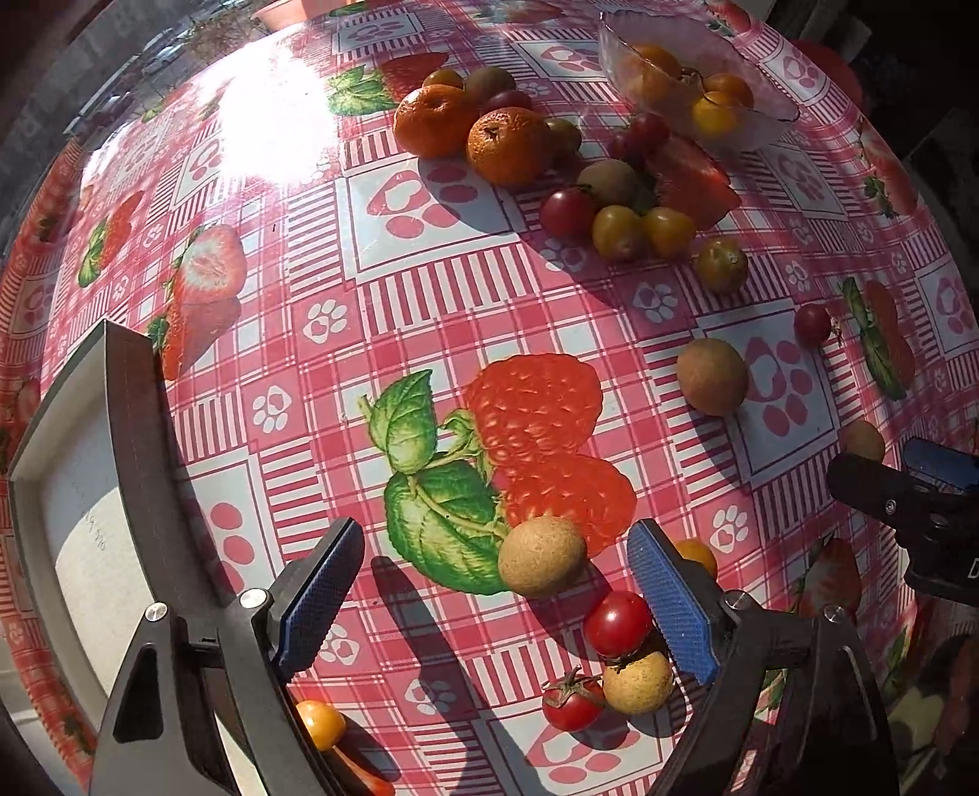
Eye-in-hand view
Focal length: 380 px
- What are the camera-frame x, y, z coordinates of the tan longan, in cm? The axes are x right, y down, z forward.
= (1.3, 3.8, 10.0)
